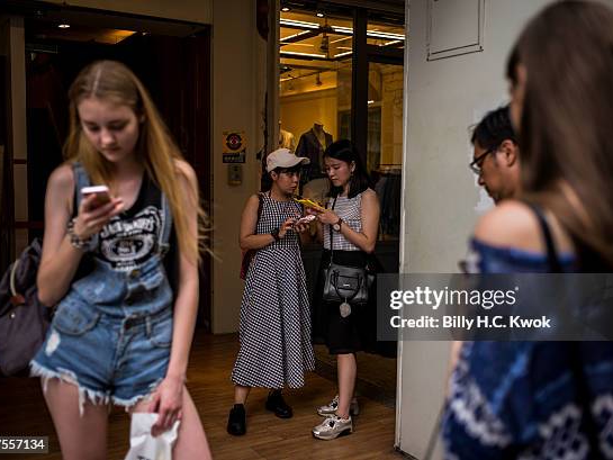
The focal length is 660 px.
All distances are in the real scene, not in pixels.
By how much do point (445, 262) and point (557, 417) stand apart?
2087mm

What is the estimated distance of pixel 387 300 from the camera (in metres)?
3.77

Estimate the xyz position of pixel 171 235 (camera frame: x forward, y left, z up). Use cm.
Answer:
(172, 35, -1)

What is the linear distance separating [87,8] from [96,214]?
4.07 metres

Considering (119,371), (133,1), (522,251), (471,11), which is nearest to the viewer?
(522,251)

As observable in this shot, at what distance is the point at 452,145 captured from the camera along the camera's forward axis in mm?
2933

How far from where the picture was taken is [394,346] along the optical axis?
12.8 ft

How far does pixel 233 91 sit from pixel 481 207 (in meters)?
3.48

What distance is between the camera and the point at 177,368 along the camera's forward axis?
1685mm

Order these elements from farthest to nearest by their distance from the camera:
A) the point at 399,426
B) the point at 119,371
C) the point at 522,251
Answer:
the point at 399,426 > the point at 119,371 > the point at 522,251

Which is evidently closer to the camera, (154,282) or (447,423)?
(447,423)

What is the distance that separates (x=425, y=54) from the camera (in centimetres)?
307

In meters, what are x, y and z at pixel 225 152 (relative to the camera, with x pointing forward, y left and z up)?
(5.78, 0.71, 0.68)

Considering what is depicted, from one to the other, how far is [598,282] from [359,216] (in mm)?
2732

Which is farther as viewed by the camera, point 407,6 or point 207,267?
point 207,267

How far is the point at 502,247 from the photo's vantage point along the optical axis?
910 millimetres

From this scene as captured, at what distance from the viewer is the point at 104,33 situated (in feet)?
23.1

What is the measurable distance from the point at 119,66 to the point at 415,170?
5.99 ft

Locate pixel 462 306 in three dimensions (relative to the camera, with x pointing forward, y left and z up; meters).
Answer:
(1.60, -0.38, -0.19)

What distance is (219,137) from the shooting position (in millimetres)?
5756

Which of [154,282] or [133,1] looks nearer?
[154,282]

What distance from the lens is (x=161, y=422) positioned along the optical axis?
1.65 m

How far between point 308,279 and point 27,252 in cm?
407
